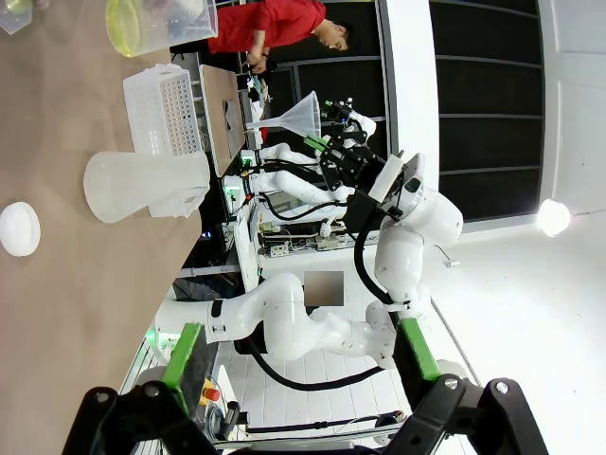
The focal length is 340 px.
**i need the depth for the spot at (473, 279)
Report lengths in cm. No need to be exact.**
Measured from the camera, the spot at (473, 279) is 397 cm away.

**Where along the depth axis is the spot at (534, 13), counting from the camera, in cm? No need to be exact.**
The camera sees the spot at (534, 13) at a depth of 370 cm.

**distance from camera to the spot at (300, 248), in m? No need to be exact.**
From where the picture was taken, the spot at (300, 248) is about 5.06 m away.

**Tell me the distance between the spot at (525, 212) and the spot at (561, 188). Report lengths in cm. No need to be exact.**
The real-world distance between the spot at (525, 212) and the spot at (561, 188) is approximately 86 cm.

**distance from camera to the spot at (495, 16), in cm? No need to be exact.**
The camera sees the spot at (495, 16) at a depth of 376 cm.

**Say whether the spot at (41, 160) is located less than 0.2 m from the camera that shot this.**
No.

